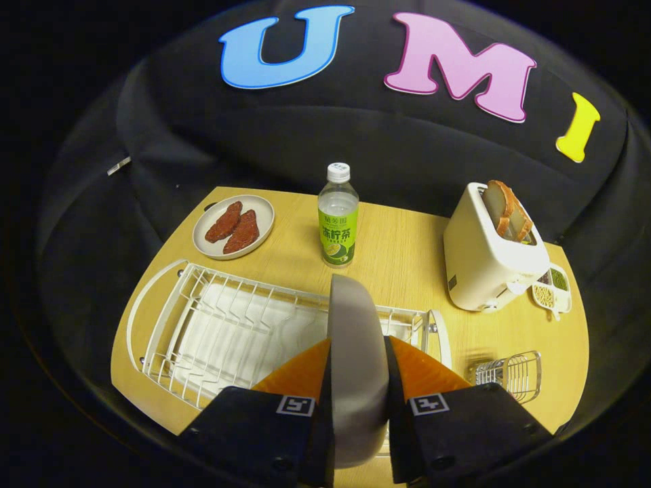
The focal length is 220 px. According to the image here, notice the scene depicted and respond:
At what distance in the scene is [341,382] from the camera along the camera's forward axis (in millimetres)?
80

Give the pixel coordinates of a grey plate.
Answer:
[357,352]

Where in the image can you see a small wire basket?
(511, 374)

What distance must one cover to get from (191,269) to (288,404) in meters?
0.323

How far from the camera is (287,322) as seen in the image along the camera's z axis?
0.308 metres

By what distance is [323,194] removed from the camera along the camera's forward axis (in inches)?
11.54

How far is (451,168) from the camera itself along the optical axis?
0.452 metres

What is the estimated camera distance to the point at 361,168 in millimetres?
513

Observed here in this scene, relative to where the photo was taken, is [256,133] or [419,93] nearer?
[419,93]

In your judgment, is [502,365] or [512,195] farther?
[512,195]

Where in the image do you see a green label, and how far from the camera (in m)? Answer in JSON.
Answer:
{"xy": [338, 222], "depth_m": 0.300}

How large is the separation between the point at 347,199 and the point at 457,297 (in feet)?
0.825

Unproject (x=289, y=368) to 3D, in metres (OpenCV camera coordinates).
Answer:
(-0.022, 0.072, 0.096)

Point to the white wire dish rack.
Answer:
(228, 325)

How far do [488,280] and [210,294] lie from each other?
1.427 feet

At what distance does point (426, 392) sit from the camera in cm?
6.6

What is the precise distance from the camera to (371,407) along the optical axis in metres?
0.068

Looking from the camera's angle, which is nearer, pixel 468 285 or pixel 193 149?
pixel 468 285

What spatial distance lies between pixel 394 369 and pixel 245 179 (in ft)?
2.157

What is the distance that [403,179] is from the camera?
1.686ft

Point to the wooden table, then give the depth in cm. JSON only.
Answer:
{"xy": [397, 257], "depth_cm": 40.6}

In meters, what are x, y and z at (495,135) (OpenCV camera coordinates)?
(0.375, -0.302, 0.342)
